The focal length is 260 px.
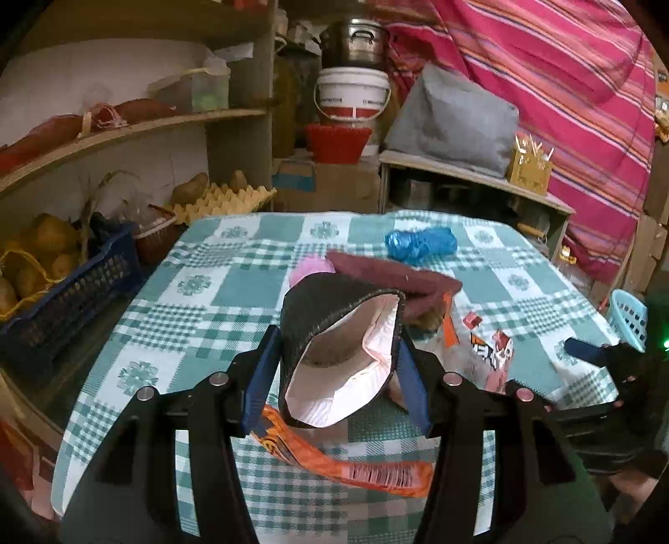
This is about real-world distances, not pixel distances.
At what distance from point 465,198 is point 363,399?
1.132 meters

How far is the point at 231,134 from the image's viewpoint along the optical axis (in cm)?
73.6

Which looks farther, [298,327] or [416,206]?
[416,206]

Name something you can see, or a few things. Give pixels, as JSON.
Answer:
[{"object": "curled dark insole", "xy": [335, 334]}, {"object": "orange wrapper", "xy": [354, 469]}]

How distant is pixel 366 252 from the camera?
1.283 ft

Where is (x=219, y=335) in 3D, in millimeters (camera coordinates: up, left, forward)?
(-71, 118, 240)

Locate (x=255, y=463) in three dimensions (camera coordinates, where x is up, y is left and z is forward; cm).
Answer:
(-14.0, 5.6, 13.8)

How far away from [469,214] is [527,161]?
0.333 meters

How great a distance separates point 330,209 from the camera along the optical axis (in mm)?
802

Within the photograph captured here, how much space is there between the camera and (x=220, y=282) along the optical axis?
31.3cm

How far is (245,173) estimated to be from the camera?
31.39 inches

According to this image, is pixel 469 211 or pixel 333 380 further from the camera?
pixel 469 211

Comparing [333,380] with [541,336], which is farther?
[541,336]

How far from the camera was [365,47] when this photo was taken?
0.718 meters

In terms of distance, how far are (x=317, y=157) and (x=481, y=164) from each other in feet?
1.918

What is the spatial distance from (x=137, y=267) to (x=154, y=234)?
0.082 meters

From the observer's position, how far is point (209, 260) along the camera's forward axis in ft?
1.159

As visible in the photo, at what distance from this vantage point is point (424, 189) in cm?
90.1
